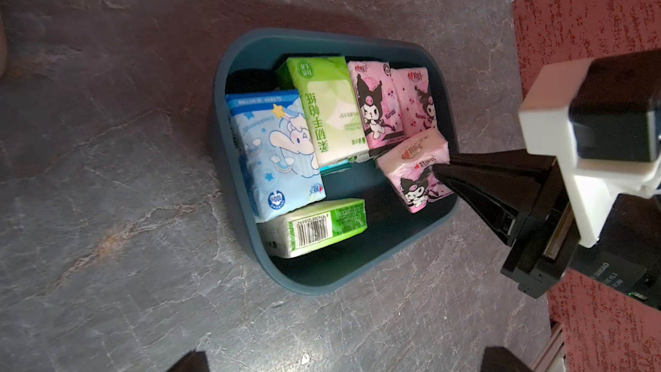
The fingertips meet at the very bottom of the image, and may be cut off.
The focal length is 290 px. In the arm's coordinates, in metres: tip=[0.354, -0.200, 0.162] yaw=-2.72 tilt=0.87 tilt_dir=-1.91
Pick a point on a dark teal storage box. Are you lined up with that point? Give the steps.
Dark teal storage box: at (279, 43)
Spot straight below the gripper: (214, 295)
Error right in the image: about 0.015 m
Error up in the image: about 0.158 m
Image right, in the arm's axes = (cos(yaw), sin(yaw)) = (cos(-2.72), sin(-2.72)) = (-0.912, -0.409)
Image up, in the arm's axes = (-sin(yaw), cos(yaw)) = (0.409, -0.912)
Move = error right * image right + error up * image up = 0.015 * (-0.912, -0.409) + 0.158 * (0.409, -0.912) = (0.051, -0.150) m
New position = tip + move = (0.354, -0.200) + (0.051, -0.150) = (0.405, -0.350) m
Length of the move = sqrt(0.051^2 + (-0.150)^2) = 0.158 m
Lined up (within 0.02 m)? 0.158 >= 0.02, so no
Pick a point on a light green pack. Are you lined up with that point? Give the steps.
Light green pack: at (316, 76)
Spot straight below the gripper: (214, 295)
Error right in the image: about 0.044 m
Error up in the image: about 0.148 m
Image right, in the arm's axes = (cos(yaw), sin(yaw)) = (cos(-2.72), sin(-2.72)) = (-0.912, -0.409)
Image up, in the arm's axes = (-sin(yaw), cos(yaw)) = (0.409, -0.912)
Move = error right * image right + error up * image up = 0.044 * (-0.912, -0.409) + 0.148 * (0.409, -0.912) = (0.020, -0.153) m
New position = tip + move = (0.354, -0.200) + (0.020, -0.153) = (0.374, -0.353) m
Length of the move = sqrt(0.020^2 + (-0.153)^2) = 0.154 m
Lined up (within 0.02 m)? 0.154 >= 0.02, so no
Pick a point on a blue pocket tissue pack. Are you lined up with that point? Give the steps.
Blue pocket tissue pack: at (279, 163)
Spot straight below the gripper: (214, 295)
Error right in the image: about 0.016 m
Error up in the image: about 0.082 m
Image right, in the arm's axes = (cos(yaw), sin(yaw)) = (cos(-2.72), sin(-2.72)) = (-0.912, -0.409)
Image up, in the arm's axes = (-sin(yaw), cos(yaw)) = (0.409, -0.912)
Move = error right * image right + error up * image up = 0.016 * (-0.912, -0.409) + 0.082 * (0.409, -0.912) = (0.019, -0.081) m
New position = tip + move = (0.354, -0.200) + (0.019, -0.081) = (0.373, -0.281) m
Length of the move = sqrt(0.019^2 + (-0.081)^2) = 0.083 m
Lined up (within 0.02 m)? 0.083 >= 0.02, so no
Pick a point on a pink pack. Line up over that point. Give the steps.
Pink pack: at (370, 74)
Spot straight below the gripper: (214, 295)
Error right in the image: about 0.096 m
Error up in the image: about 0.166 m
Image right, in the arm's axes = (cos(yaw), sin(yaw)) = (cos(-2.72), sin(-2.72)) = (-0.912, -0.409)
Image up, in the arm's axes = (-sin(yaw), cos(yaw)) = (0.409, -0.912)
Move = error right * image right + error up * image up = 0.096 * (-0.912, -0.409) + 0.166 * (0.409, -0.912) = (-0.020, -0.191) m
New position = tip + move = (0.354, -0.200) + (-0.020, -0.191) = (0.334, -0.391) m
Length of the move = sqrt((-0.020)^2 + (-0.191)^2) = 0.192 m
Lined up already (within 0.02 m)? 0.192 >= 0.02, so no
